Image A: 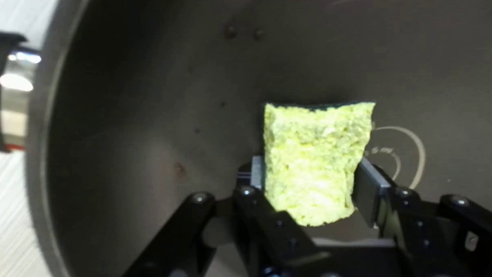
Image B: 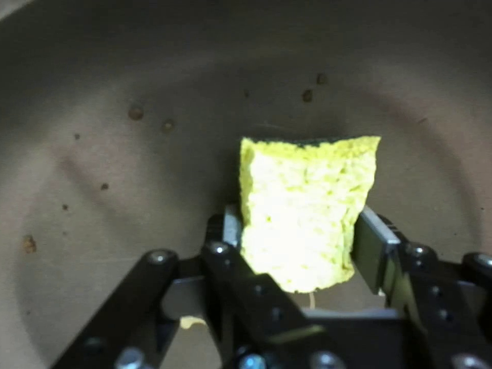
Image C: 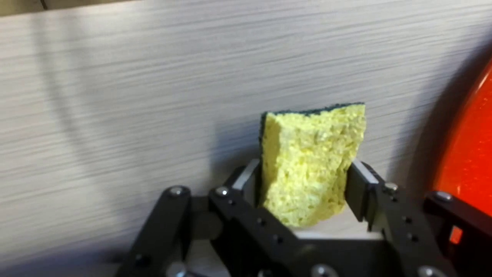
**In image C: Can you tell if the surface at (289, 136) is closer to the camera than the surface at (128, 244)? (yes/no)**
Yes.

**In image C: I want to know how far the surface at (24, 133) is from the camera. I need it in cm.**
12.9 cm.

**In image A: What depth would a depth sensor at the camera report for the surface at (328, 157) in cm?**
14.6 cm.

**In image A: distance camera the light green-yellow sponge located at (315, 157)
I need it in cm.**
14.4 cm.

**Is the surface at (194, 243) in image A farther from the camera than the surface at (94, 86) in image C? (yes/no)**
No.

